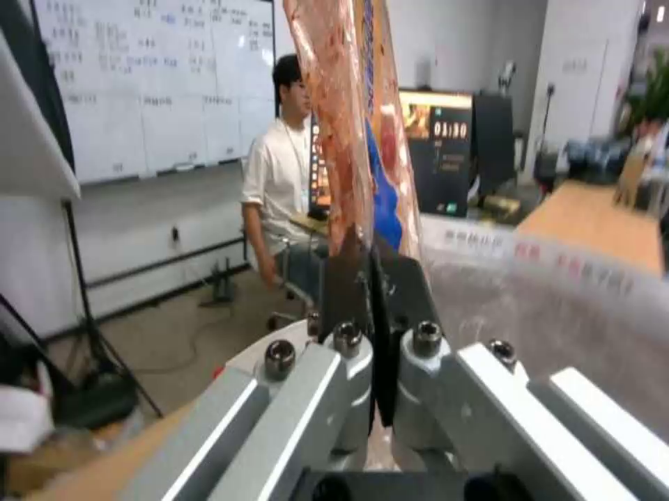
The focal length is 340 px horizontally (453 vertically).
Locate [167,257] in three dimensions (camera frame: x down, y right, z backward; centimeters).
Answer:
(3.3, -135.7, -275.7)

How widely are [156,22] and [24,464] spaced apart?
210.0 centimetres

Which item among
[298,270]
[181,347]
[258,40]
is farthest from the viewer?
[258,40]

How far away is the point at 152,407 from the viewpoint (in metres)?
1.832

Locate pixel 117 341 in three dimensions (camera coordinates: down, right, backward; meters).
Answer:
(0.472, -1.529, -2.375)

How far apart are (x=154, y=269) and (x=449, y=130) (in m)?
2.368

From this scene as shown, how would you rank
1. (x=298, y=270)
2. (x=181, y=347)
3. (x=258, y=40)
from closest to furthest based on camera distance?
(x=298, y=270), (x=181, y=347), (x=258, y=40)

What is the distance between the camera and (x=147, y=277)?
104.96 inches

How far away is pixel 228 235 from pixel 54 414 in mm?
1697

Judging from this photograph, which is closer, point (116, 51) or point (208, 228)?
point (116, 51)

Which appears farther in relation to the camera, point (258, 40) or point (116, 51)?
point (258, 40)

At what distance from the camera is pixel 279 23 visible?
9.589 ft

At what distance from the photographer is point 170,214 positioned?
2.717 meters

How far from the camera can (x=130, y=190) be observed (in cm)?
248.0

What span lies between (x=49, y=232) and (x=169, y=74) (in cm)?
112.4

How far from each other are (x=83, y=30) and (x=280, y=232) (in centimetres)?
157.1

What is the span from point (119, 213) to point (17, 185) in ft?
4.324

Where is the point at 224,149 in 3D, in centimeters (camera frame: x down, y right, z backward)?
(-64.6, -92.2, -284.4)

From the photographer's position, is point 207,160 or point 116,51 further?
point 207,160

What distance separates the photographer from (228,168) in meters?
3.003

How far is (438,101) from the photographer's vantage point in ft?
4.468

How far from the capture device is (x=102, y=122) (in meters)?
2.227

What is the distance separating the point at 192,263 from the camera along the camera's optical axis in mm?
2908
